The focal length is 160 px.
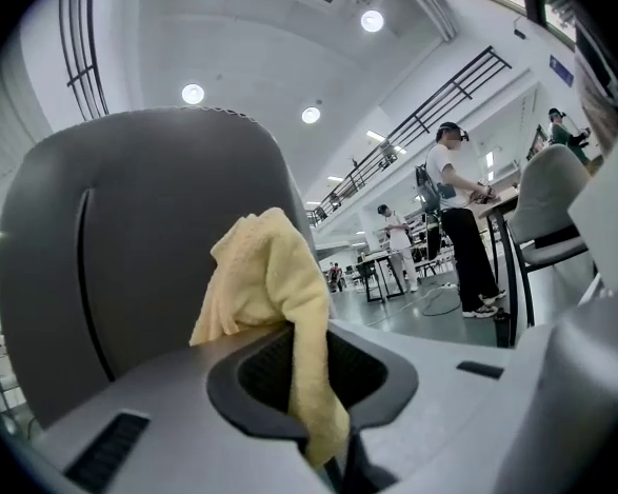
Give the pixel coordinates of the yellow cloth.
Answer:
(272, 293)

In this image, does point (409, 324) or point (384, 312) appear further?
point (384, 312)

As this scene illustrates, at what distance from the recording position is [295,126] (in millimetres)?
4942

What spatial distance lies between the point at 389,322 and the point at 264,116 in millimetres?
6374

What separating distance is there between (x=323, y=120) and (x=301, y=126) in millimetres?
829

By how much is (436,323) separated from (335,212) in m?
4.948

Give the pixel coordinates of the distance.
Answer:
[456, 221]

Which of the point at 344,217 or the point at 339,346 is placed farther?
the point at 344,217

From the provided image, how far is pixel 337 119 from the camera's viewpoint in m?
4.702

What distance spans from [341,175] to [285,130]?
3.889m

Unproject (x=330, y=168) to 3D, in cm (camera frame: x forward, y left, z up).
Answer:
(726.2, -103.2, 387.2)

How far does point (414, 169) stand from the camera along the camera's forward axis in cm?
306.5

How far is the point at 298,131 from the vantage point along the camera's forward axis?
201.90 inches

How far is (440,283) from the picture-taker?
2.285 m

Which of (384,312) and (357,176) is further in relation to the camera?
(357,176)

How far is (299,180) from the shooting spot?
8046 millimetres

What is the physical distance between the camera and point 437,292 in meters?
1.954

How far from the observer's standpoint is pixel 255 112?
13.386 ft

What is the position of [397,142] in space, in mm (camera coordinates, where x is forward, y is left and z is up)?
(3792, -2582, 3042)
